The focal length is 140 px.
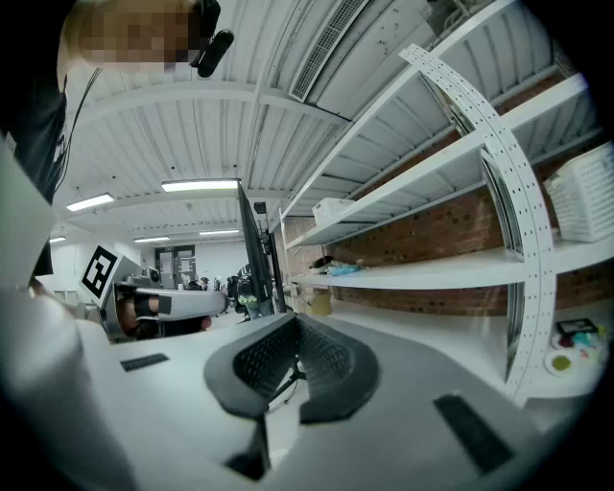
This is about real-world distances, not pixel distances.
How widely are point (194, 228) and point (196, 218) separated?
1.741 feet

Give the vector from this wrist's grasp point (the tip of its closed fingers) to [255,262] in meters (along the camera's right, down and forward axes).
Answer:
(-0.219, 0.042, 0.638)

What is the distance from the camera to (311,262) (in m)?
2.632

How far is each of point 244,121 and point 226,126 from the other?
0.217 m

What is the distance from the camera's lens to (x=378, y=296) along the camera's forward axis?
136.1 centimetres

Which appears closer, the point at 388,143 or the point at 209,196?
the point at 388,143

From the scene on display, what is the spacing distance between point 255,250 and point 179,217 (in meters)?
3.830

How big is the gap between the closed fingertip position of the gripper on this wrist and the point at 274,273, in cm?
120.4

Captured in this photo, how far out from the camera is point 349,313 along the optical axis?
133.2cm

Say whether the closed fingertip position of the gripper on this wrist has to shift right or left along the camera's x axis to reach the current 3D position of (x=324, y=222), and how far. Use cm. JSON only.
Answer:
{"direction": "right", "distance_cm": 20.0}

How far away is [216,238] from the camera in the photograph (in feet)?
16.760

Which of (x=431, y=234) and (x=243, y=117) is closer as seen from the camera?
(x=431, y=234)

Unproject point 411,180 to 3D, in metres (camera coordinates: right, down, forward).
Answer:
(0.446, -0.252, 0.460)

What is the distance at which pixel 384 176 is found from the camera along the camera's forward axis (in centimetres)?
117.6

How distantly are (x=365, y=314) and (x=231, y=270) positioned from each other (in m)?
5.320

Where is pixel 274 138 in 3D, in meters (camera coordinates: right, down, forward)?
(-0.321, -1.446, 1.703)

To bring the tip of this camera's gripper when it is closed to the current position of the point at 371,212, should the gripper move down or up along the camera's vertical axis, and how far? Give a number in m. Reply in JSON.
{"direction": "up", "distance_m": 0.280}

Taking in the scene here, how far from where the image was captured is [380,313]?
1152 mm

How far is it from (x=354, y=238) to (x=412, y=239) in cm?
68.4

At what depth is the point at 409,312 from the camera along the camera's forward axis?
100.9cm

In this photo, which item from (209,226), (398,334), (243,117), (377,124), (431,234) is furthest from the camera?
(209,226)

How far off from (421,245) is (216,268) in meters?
6.072

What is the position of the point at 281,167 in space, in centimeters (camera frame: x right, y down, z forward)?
(-29.3, -134.3, 233.2)

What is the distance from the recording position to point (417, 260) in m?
0.982

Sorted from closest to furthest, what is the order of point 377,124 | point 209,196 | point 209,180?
point 377,124
point 209,180
point 209,196

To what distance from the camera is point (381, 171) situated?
3.705 feet

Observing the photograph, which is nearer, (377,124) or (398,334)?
(377,124)
